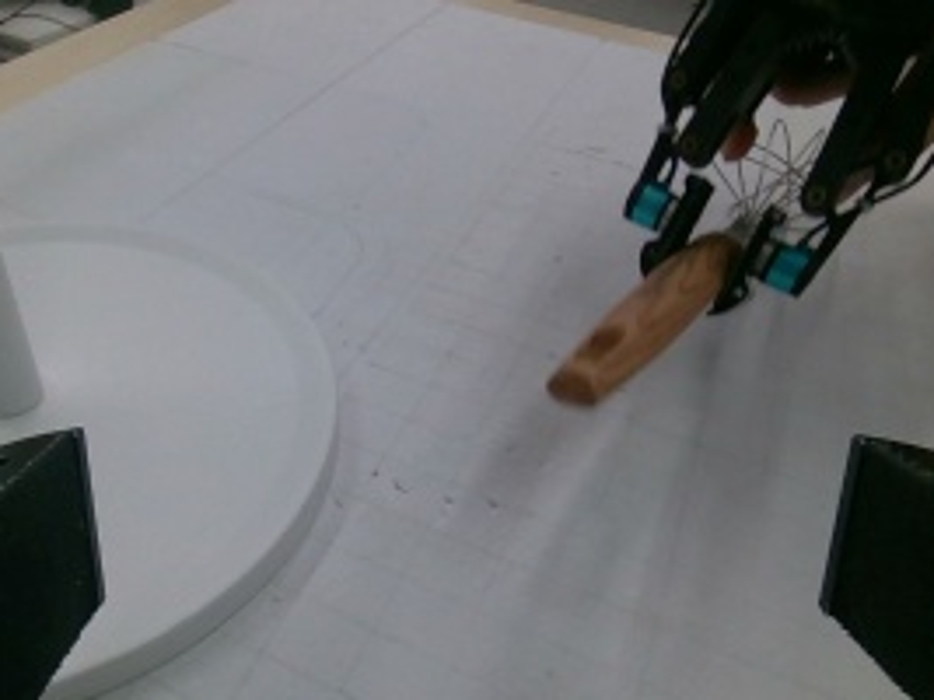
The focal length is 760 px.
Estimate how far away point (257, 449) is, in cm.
24.1
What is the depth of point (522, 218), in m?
0.37
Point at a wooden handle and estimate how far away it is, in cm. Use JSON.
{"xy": [655, 313], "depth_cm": 23.8}
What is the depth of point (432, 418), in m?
0.27
